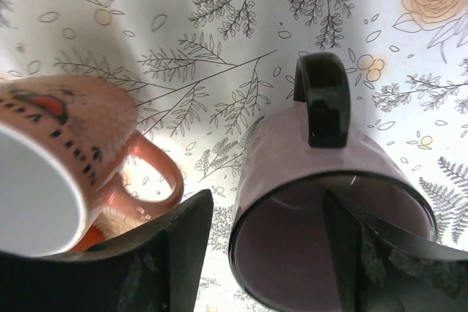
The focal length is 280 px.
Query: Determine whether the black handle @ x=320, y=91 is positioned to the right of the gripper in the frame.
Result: yes
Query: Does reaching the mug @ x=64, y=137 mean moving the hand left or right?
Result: left
